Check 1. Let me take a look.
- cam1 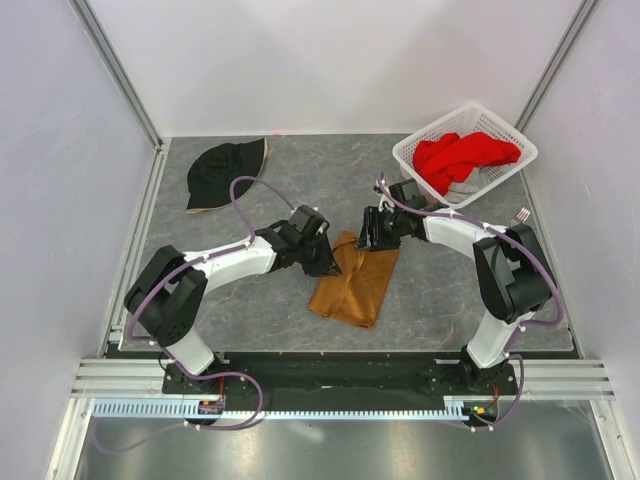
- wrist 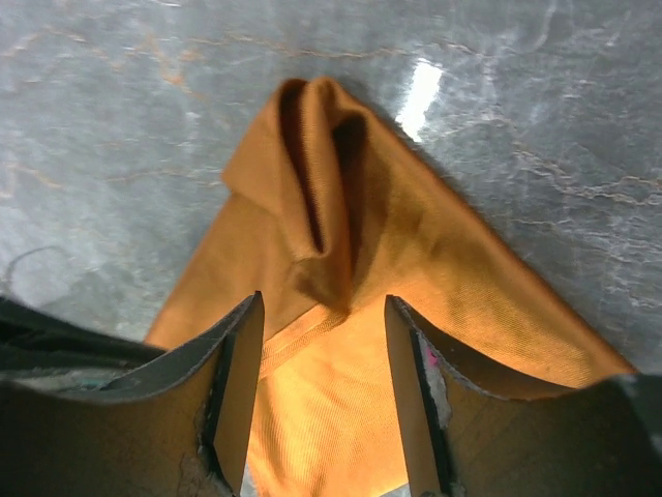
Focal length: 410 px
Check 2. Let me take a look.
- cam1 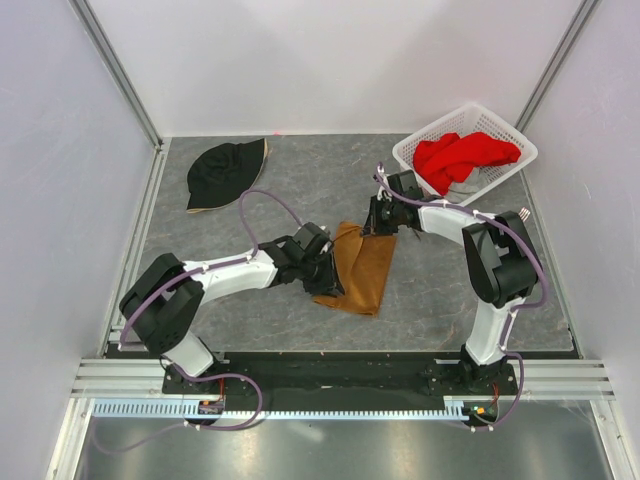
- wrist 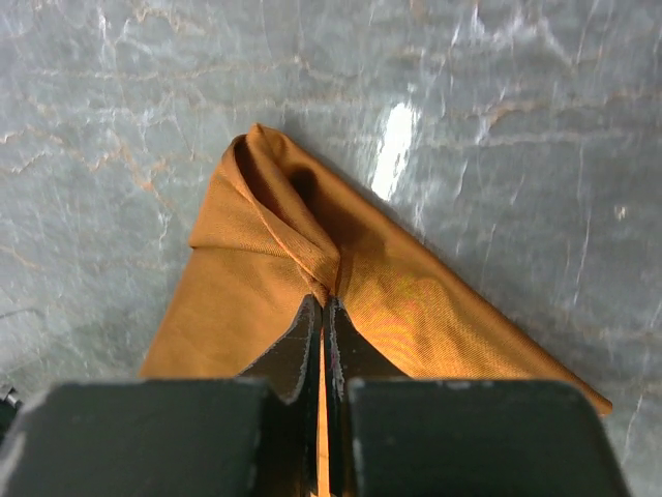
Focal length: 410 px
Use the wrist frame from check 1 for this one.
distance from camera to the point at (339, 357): 20 centimetres
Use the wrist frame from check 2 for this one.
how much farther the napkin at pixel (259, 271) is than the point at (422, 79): 5 centimetres
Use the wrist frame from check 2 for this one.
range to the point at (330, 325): 11 centimetres
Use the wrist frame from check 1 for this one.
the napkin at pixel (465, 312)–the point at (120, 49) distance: 22 centimetres
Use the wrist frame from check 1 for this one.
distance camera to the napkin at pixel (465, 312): 16 centimetres
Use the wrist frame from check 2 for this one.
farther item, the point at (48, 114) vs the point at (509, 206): the point at (48, 114)
